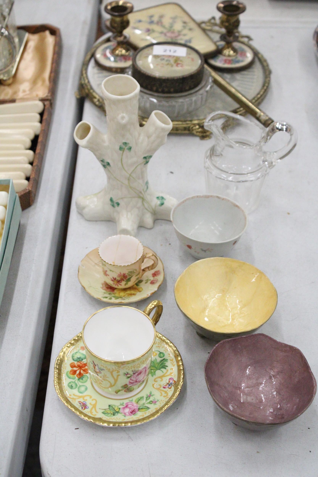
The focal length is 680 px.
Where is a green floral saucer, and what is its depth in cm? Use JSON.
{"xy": [115, 408], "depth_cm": 62.3}
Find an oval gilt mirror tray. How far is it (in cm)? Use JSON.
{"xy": [215, 96], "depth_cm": 99.0}
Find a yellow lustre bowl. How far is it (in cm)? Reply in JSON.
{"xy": [225, 297], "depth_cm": 71.8}
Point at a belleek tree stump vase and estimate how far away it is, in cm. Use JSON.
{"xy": [125, 160], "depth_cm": 75.0}
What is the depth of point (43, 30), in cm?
115.2
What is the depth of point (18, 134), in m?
0.90
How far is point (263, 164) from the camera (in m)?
0.81
